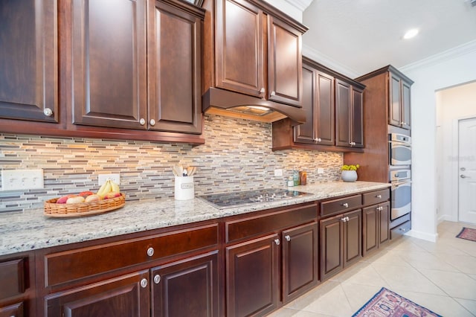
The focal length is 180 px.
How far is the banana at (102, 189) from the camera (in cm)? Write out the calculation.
Edges: (107, 180), (98, 195)
True size ~ 11.4 cm
Apparent size = sqrt((107 - 98)**2 + (195 - 180)**2) = 17 px
Depth = focal length * true size / apparent size = 180 * 11.4 / 17 = 120.7 cm
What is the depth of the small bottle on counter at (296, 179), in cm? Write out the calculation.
Edges: (295, 170), (296, 186)
True size ~ 20.3 cm
Apparent size = sqrt((296 - 295)**2 + (186 - 170)**2) = 16 px
Depth = focal length * true size / apparent size = 180 * 20.3 / 16 = 228.4 cm
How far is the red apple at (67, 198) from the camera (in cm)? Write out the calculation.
Edges: (56, 202), (78, 196)
True size ~ 13.1 cm
Apparent size = sqrt((78 - 56)**2 + (202 - 196)**2) = 23 px
Depth = focal length * true size / apparent size = 180 * 13.1 / 23 = 102.5 cm
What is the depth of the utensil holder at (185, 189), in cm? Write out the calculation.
Edges: (184, 176), (184, 200)
True size ~ 19.1 cm
Apparent size = 200 - 176 = 24 px
Depth = focal length * true size / apparent size = 180 * 19.1 / 24 = 143.3 cm
